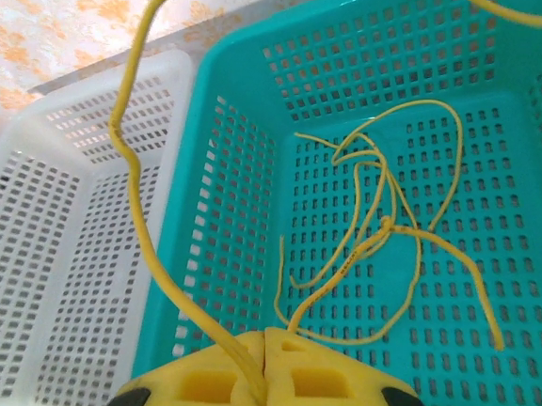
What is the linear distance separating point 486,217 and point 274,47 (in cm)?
20.2

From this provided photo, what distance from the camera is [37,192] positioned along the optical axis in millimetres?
413

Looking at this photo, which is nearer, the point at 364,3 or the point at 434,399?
the point at 434,399

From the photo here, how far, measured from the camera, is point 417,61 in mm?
285

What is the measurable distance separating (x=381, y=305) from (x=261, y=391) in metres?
0.217

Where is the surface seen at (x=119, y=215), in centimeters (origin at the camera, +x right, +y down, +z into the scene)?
(-17.2, 1.4, 41.3)

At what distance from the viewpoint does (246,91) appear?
314 millimetres

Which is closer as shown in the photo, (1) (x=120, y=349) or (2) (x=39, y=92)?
(1) (x=120, y=349)

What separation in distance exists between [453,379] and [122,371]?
7.77 inches

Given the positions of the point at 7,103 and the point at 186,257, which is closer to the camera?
the point at 186,257

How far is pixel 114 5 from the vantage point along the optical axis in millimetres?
317

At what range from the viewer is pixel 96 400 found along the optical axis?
0.320 metres

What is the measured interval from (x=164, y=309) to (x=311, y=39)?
22.2cm

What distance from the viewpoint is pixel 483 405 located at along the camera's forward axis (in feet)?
0.698

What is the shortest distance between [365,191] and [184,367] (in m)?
0.254

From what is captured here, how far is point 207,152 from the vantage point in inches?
11.07

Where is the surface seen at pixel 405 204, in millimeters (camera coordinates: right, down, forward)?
(101, 1, 277)

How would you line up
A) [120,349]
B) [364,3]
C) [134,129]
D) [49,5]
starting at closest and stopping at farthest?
1. [120,349]
2. [364,3]
3. [49,5]
4. [134,129]

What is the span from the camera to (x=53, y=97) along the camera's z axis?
0.392 meters

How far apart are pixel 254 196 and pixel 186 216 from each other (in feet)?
0.263

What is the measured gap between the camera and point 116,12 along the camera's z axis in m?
0.324

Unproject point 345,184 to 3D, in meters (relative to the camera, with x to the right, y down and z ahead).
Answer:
(0.064, -0.016, 0.317)

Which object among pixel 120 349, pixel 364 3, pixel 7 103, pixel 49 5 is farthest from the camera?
pixel 7 103
